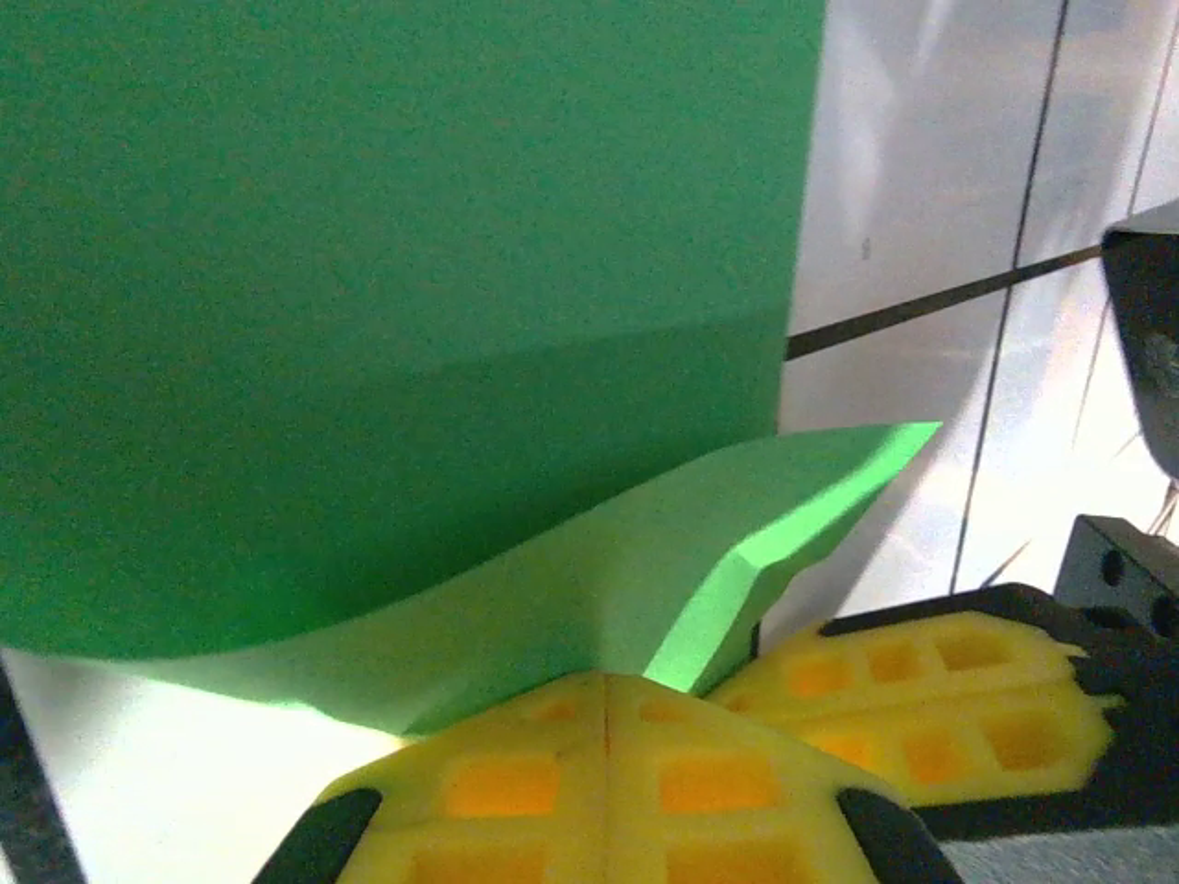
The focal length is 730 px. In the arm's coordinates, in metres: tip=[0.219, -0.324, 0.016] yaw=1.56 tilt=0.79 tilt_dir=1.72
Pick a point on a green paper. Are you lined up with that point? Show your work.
Green paper: at (653, 584)
Spot straight below the gripper: (563, 689)
Offset right in the picture ≈ 0.008 m
Offset up in the picture ≈ 0.015 m
Picture right, in the arm's axes = (cos(yaw), sin(yaw)) = (cos(1.56), sin(1.56)) = (0.011, 1.000)
Picture up, in the arm's axes = (-sin(yaw), cos(yaw)) = (-1.000, 0.011)
Move = offset right · picture right + offset up · picture up = 0.008 · (0.011, 1.000) + 0.015 · (-1.000, 0.011) = (-0.015, 0.008) m
Target = tip + move = (0.219, -0.324) + (-0.015, 0.008) = (0.204, -0.316) m
Length of the move = √((-0.015)² + 0.008²) = 0.017 m
Lined up (within 0.02 m)? 0.017 < 0.02, so yes
